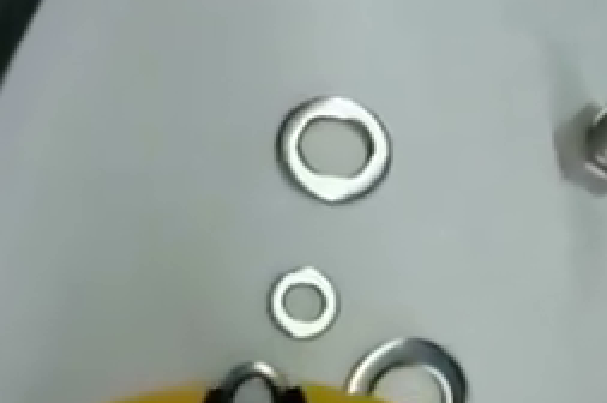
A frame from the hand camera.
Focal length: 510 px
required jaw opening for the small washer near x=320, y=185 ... 3.5 cm
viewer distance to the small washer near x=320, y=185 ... 15.0 cm
